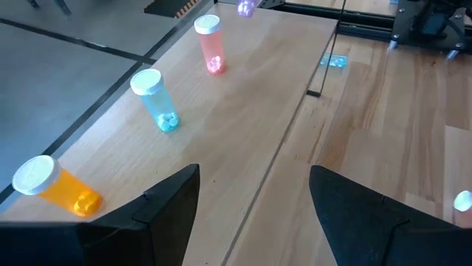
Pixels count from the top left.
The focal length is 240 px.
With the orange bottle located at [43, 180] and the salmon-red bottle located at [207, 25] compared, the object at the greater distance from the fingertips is the salmon-red bottle.
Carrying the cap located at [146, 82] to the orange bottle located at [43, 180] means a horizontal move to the left in the frame.
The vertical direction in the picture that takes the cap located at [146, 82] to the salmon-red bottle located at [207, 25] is up.
